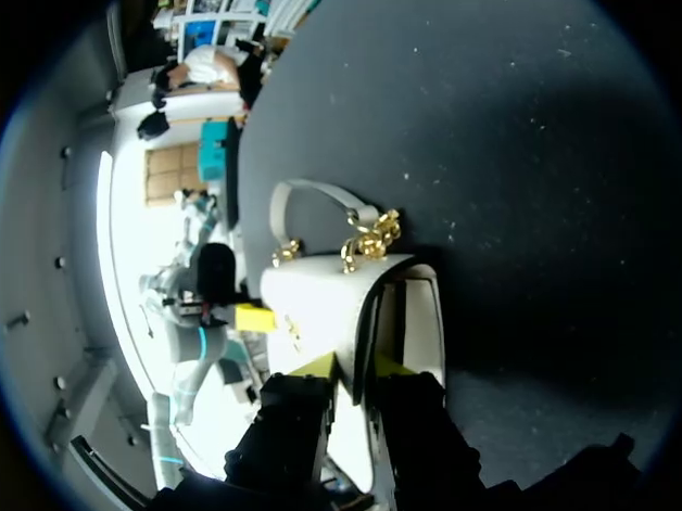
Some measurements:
[request] how much further is the point at (288, 135) than the point at (415, 147) from the cam
a. 0.15 m
b. 0.28 m
[reply] a
[request] How far into the scene is the point at (496, 211), counting from the camera?
a. 0.14 m
b. 0.07 m
c. 0.26 m
d. 0.04 m
[reply] b
[request] Are the camera and the point at (241, 374) separated by more than 6 m?
a. Yes
b. No
[reply] b
[request] Which one is closer to the lens, the point at (231, 175) or the point at (413, 150), in this image?
a. the point at (413, 150)
b. the point at (231, 175)
[reply] a
[request] What's the z-distance of the point at (218, 158) from the camera?
a. 0.65 m
b. 0.37 m
c. 1.12 m
d. 1.95 m
[reply] c
